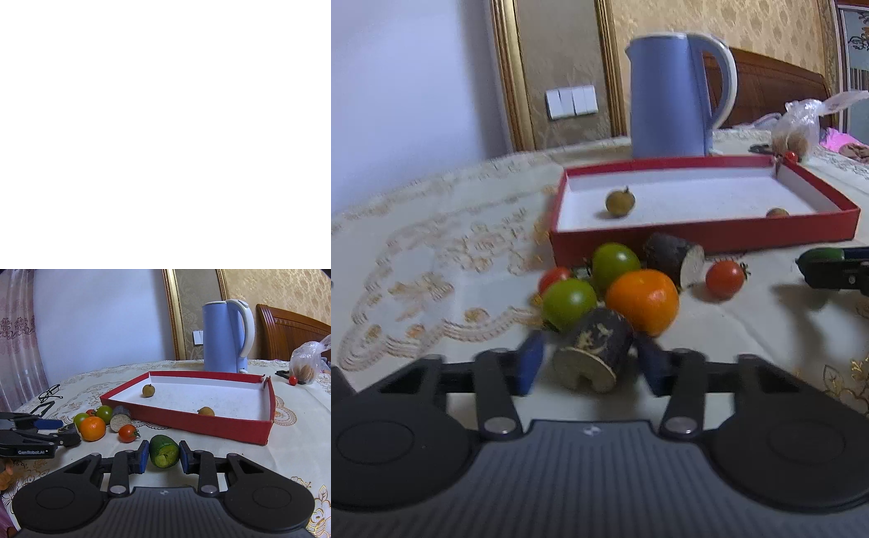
Question: Compared to the desk located at [289, 445], how much farther from the lens is the spot at [51, 371]?
Answer: Approx. 98.7 centimetres

Question: How far is the spot at [248, 460] from where the picture was taken?
Answer: Approx. 7.7 centimetres

Question: Which has more distance from the camera: the red box located at [186, 423] or the green fruit located at [164, 454]?
Answer: The red box

Question: How far back from the lens is the blue kettle located at [225, 337]?
Answer: Approx. 38.6 centimetres

Question: Report the depth value at the spot at [135, 365].
Answer: Approx. 78.3 centimetres

Question: Determine whether the spot at [274, 402] or the spot at [147, 383] is closer to the camera.
Answer: The spot at [274, 402]

